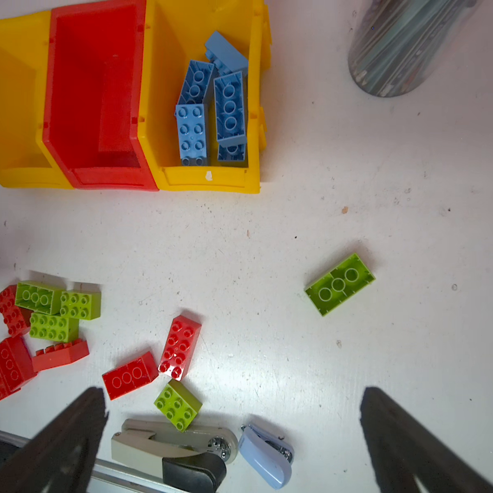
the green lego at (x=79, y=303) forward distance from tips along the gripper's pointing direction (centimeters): 23.4
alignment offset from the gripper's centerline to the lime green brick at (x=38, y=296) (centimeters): left 26.0 / down 14.3
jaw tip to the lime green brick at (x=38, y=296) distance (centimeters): 38.8
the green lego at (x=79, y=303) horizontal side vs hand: left
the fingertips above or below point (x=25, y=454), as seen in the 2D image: above
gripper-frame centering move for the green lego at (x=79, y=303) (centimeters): left 19.7 / down 14.2
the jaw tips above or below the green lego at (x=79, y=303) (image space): below
